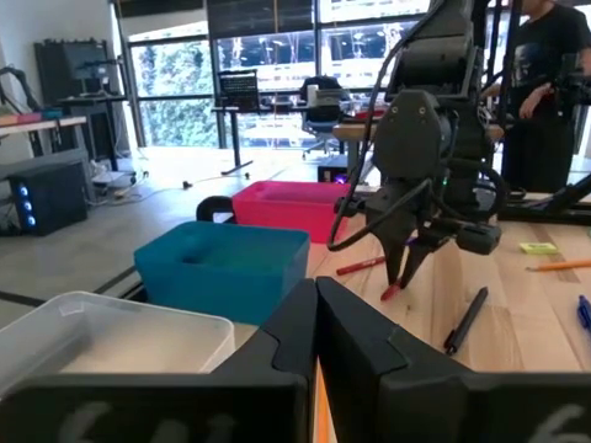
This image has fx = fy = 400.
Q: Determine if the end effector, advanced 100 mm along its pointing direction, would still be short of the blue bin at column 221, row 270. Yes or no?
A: Yes.
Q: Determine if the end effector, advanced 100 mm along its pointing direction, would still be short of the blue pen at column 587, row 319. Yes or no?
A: Yes.
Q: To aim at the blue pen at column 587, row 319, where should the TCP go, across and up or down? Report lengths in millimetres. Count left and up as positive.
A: [-301, -167]
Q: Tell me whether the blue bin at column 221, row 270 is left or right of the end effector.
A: left
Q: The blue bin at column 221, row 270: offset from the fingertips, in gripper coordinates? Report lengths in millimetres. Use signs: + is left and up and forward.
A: [68, -127, 272]
